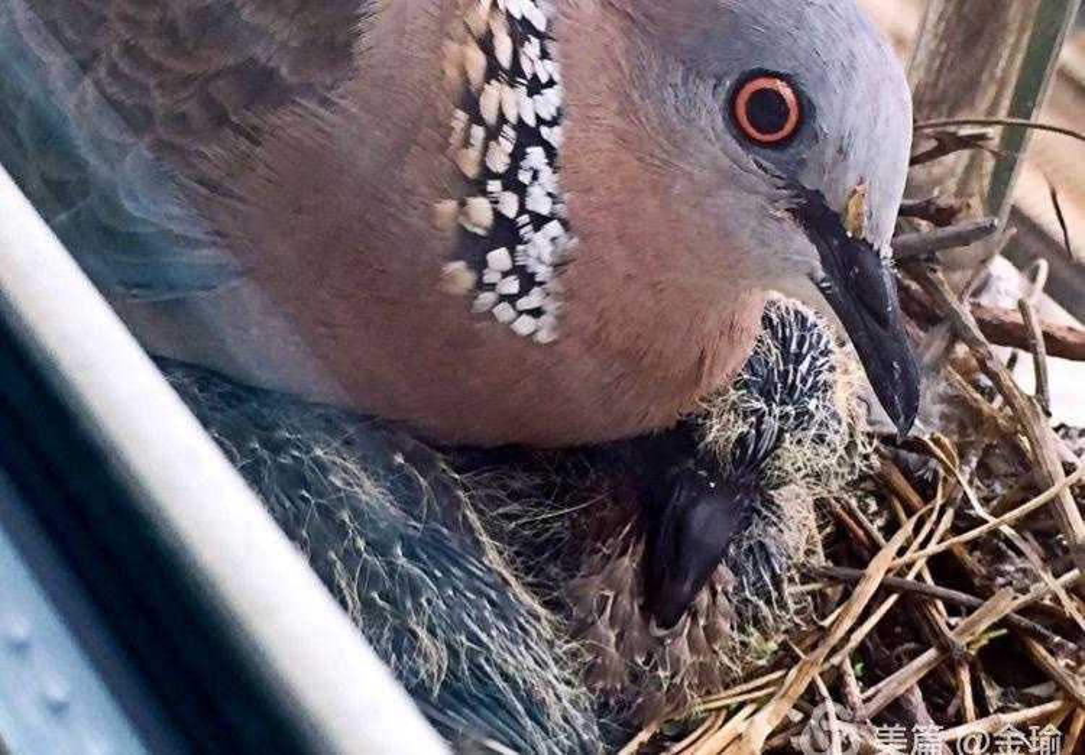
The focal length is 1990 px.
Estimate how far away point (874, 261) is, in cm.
17.0
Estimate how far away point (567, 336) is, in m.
0.181
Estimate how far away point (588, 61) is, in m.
0.173
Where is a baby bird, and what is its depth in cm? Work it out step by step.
Position in the image: (562, 546)
Opposite edges: (307, 551), (810, 534)
Size in the image = sqrt((810 - 307)^2 + (551 - 534)^2) = 503 px
Real size: about 4.8 cm
Depth = focal length * real size / size in the image = 1990 * 4.8 / 503 = 19.0 cm
